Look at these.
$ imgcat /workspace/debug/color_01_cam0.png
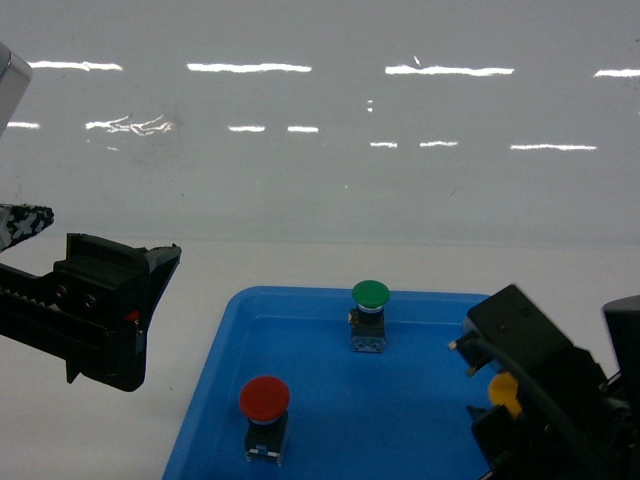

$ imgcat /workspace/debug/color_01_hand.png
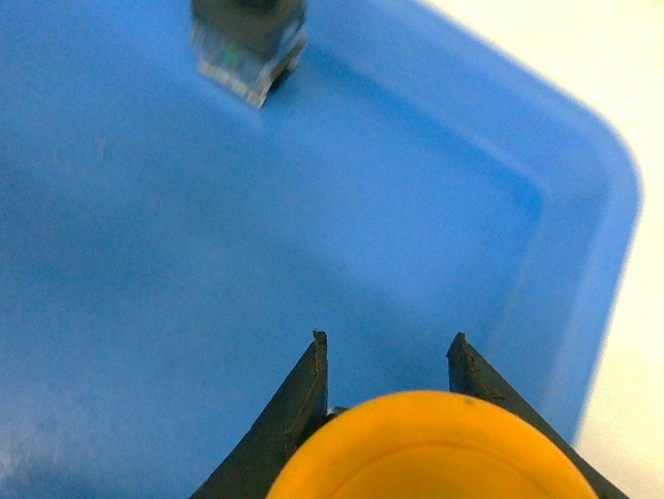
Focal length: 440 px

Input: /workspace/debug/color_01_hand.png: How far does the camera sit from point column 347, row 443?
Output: Somewhere near 6.0 cm.
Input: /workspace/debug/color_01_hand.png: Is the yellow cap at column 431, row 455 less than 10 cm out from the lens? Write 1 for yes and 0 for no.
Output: 1
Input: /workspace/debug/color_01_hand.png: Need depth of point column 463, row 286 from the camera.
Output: I'd estimate 16.0 cm.
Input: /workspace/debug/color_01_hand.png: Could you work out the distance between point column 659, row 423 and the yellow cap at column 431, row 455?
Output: Just about 15.3 cm.
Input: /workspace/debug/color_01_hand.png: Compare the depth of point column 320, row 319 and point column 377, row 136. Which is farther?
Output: The more distant is point column 377, row 136.
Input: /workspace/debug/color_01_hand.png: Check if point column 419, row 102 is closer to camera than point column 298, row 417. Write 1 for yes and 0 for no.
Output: 0
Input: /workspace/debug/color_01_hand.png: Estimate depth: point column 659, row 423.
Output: Around 16.0 cm.
